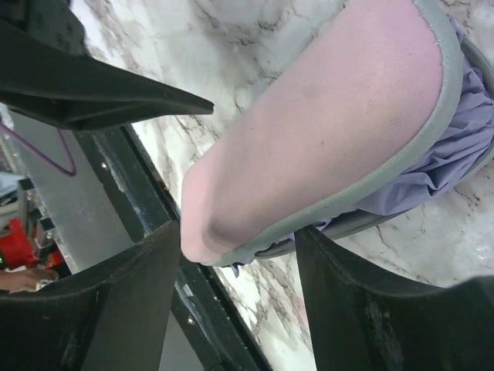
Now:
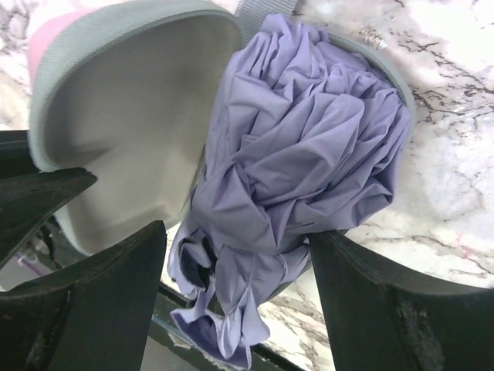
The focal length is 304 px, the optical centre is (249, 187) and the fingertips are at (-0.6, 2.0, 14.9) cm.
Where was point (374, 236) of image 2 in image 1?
[387, 258]
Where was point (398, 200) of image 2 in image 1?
[429, 241]
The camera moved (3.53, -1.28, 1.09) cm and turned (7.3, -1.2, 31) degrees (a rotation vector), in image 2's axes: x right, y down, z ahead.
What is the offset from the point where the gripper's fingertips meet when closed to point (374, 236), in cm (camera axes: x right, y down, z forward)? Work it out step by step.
In image 1: (387, 258)
Lens distortion: small
Corrected for the turn = (387, 258) rotated by (-7.3, 1.2, -31) degrees = (425, 212)
Shift in x = 425 - 374 = 51 px
Pixels from centre = 425 - 249 = 176 px
Depth = (focal length * move right - pixels from centre * move ahead) / shift = (304 * 3.53 - 176 * 1.09) / 51 = (1073.12 - 191.84) / 51 = 881.28 / 51 = 17.3 cm
Right of the camera = (x - centre x) * depth / focal length = (374 - 249) * 17.3 / 304 = 7.1 cm
Down from the camera = (y - centre y) * depth / focal length = (236 - 187) * 17.3 / 304 = 2.8 cm
From the fingertips = (right, down, depth) - fingertips = (7.1, 2.8, 17.3) - (-0.6, 2.0, 14.9) = (7.7, 0.8, 2.4) cm
Would closing now pinch that exact spot? no
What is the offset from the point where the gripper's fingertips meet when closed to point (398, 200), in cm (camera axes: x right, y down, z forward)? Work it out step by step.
In image 1: (429, 241)
Lens distortion: small
Corrected for the turn = (429, 241) rotated by (-7.3, 1.2, -31) degrees = (452, 175)
Shift in x = 452 - 398 = 54 px
Pixels from centre = 452 - 249 = 203 px
Depth = (focal length * move right - pixels from centre * move ahead) / shift = (304 * 3.53 - 203 * 1.09) / 54 = (1073.12 - 221.27) / 54 = 851.85 / 54 = 15.8 cm
Right of the camera = (x - centre x) * depth / focal length = (398 - 249) * 15.8 / 304 = 7.7 cm
Down from the camera = (y - centre y) * depth / focal length = (200 - 187) * 15.8 / 304 = 0.7 cm
From the fingertips = (right, down, depth) - fingertips = (7.7, 0.7, 15.8) - (-0.6, 2.0, 14.9) = (8.3, -1.3, 0.9) cm
Would closing now pinch that exact spot? no
